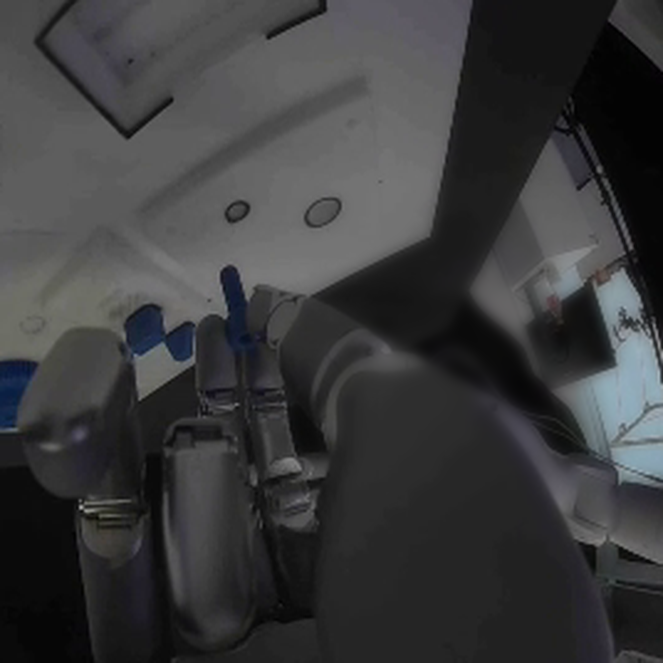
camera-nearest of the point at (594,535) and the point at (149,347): the point at (149,347)
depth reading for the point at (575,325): 144 cm
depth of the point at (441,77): 14 cm
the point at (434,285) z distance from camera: 42 cm
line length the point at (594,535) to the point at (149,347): 60 cm
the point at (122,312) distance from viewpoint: 18 cm
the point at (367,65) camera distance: 13 cm
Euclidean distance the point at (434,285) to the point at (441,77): 29 cm
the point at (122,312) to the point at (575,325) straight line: 186 cm
